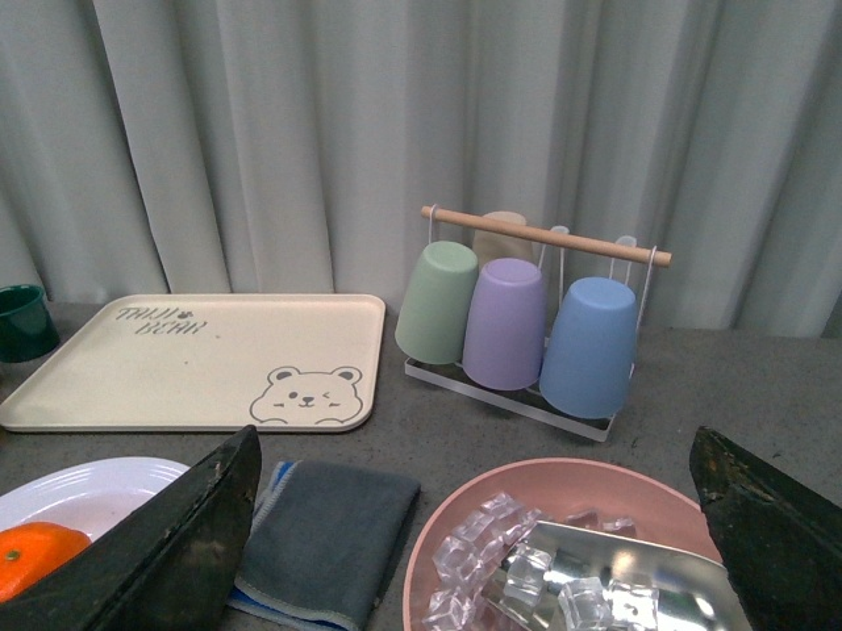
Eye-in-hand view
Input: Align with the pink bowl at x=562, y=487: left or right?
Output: right
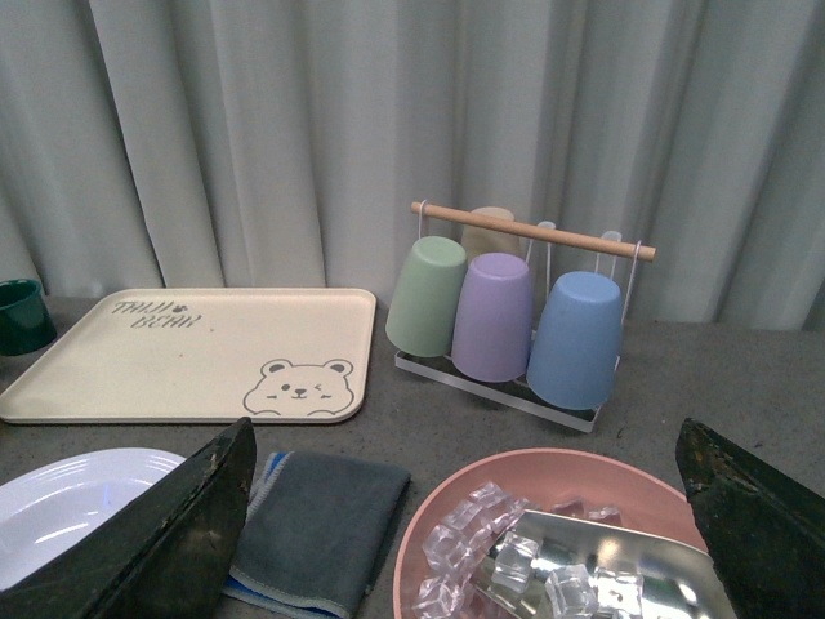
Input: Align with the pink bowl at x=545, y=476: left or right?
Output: right
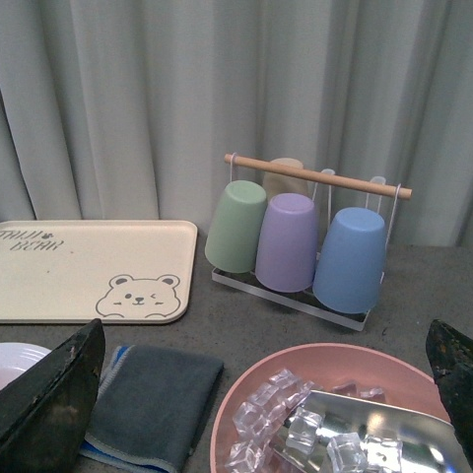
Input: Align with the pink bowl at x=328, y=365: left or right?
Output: right
